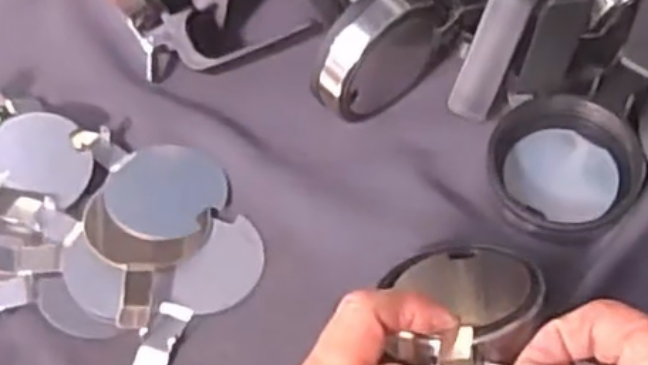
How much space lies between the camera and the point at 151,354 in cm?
38.9

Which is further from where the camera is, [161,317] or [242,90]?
[242,90]

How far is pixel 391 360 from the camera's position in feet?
1.169

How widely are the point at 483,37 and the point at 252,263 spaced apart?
0.153 meters

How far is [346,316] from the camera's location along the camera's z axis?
1.032 ft

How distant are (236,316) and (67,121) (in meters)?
0.131

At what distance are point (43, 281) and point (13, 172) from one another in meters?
0.055

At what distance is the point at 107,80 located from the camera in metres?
0.476

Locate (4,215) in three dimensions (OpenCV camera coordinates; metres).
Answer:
(-0.147, 0.016, 0.422)

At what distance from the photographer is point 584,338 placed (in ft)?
1.032

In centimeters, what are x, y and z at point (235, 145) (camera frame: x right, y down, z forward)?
(-4.4, -1.8, 44.8)

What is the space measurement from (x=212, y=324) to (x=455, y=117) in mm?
155

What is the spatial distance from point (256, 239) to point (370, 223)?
0.054m

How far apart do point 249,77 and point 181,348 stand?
0.154m

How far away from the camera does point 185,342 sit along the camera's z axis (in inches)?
15.49

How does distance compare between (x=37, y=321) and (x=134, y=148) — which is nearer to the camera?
(x=37, y=321)

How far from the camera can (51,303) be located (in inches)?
15.85

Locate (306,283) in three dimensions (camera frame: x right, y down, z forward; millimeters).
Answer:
(-8, 46, 404)

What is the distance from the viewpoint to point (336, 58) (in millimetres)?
407

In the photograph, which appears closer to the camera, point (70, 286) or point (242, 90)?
point (70, 286)

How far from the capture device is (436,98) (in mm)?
444
